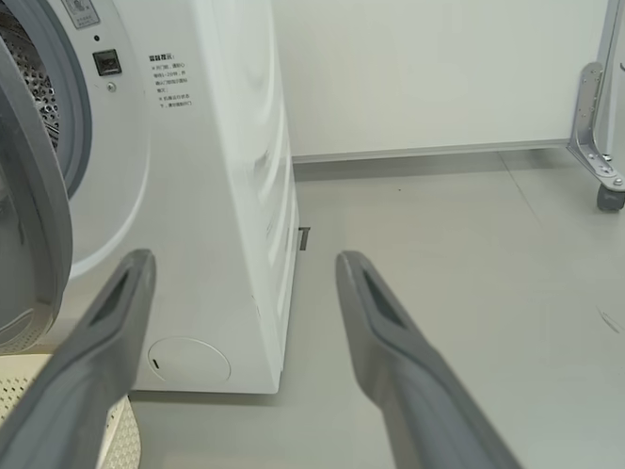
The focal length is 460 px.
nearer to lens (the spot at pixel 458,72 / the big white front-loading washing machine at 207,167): The big white front-loading washing machine at 207,167
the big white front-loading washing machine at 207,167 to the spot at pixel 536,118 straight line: 67.8 cm
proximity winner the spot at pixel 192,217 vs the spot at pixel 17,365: The spot at pixel 192,217
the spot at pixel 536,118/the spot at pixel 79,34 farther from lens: The spot at pixel 536,118
